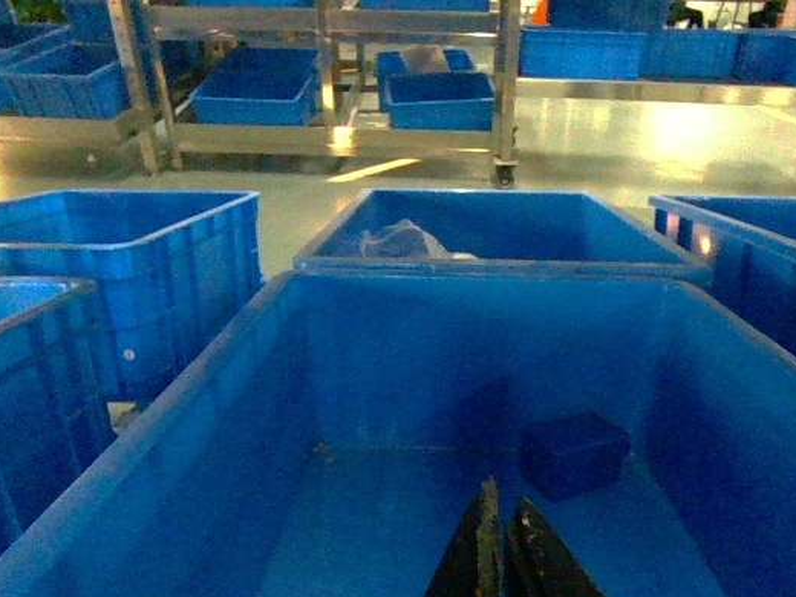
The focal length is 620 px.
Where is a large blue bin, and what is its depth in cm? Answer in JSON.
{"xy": [613, 245], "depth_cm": 76.0}
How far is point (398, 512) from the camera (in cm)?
46.3
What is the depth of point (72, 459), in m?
0.431
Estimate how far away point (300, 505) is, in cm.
46.6
